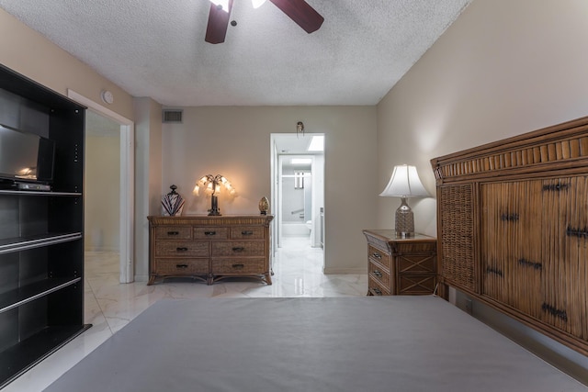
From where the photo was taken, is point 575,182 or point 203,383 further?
point 575,182

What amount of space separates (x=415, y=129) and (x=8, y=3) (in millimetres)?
3362

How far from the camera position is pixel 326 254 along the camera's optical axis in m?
3.92

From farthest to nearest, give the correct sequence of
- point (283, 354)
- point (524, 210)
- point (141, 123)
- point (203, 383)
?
point (141, 123) > point (524, 210) > point (283, 354) > point (203, 383)

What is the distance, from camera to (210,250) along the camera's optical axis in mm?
3463

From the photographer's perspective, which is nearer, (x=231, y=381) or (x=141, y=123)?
(x=231, y=381)

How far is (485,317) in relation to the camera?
1.62 metres

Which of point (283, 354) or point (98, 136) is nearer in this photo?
point (283, 354)

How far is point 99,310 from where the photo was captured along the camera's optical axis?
8.74 ft

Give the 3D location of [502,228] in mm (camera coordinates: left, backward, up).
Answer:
(-984, -1280, -152)

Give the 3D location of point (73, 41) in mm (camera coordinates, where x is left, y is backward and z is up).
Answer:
(1908, -2348, 1338)

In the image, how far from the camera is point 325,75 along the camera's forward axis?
2.96 metres

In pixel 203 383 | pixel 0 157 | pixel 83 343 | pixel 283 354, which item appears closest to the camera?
pixel 203 383

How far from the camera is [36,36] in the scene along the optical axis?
2223 mm

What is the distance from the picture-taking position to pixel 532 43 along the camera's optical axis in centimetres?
131

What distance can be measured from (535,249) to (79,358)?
2.72m

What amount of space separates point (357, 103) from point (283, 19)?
6.74 ft

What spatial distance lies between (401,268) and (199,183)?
2916 mm

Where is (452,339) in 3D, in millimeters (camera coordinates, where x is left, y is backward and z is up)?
(-602, -1028, -544)

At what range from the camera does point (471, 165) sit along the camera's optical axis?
1.50m

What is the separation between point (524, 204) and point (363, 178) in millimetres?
2812

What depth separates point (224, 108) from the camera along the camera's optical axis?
12.9ft

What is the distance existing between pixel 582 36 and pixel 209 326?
6.29ft
